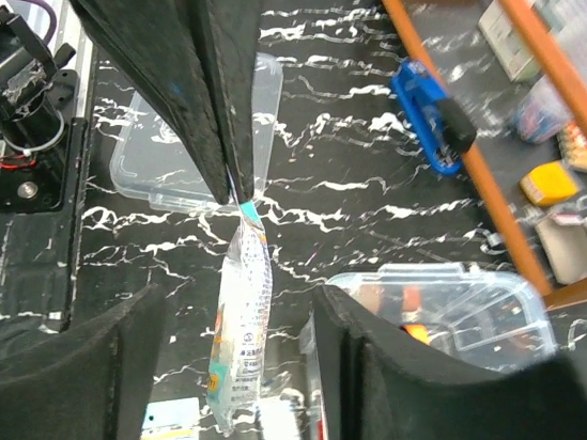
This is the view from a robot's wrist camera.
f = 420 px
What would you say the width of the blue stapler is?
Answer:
~0.057 m.
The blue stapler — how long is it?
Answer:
~0.144 m.
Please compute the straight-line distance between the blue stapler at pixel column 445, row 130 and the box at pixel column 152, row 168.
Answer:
~0.327 m.
